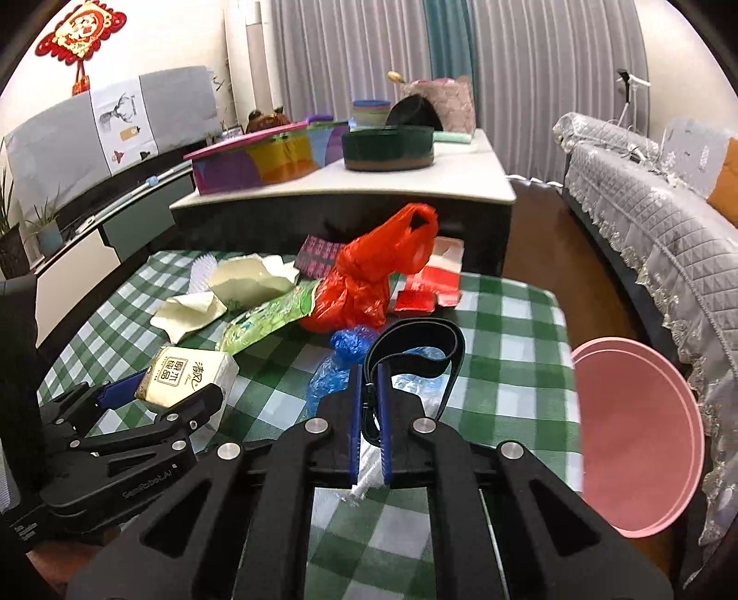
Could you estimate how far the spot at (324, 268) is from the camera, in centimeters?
34.1

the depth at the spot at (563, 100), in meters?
1.249

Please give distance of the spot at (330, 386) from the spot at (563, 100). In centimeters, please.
230.6

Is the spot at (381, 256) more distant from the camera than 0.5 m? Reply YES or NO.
NO

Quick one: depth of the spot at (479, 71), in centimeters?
135.0

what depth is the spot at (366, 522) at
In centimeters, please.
13.6

